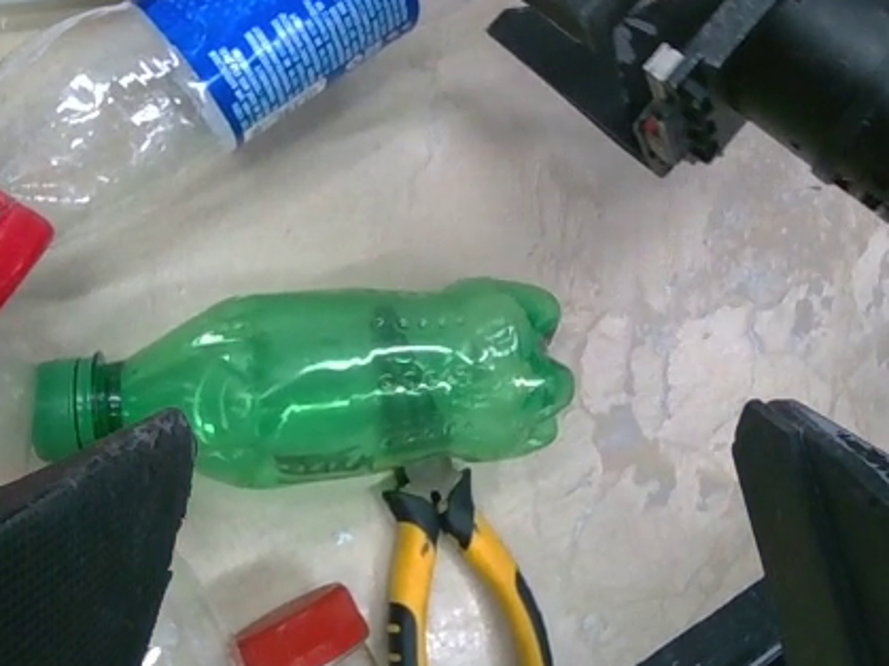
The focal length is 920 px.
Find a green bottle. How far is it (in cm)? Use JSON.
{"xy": [344, 382], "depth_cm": 27.2}
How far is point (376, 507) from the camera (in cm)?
32.4
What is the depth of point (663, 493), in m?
0.386
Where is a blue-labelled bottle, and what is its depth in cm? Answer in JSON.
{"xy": [155, 79], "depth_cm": 26.4}
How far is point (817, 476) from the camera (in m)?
0.116
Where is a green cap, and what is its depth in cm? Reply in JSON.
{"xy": [68, 404], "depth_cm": 25.8}
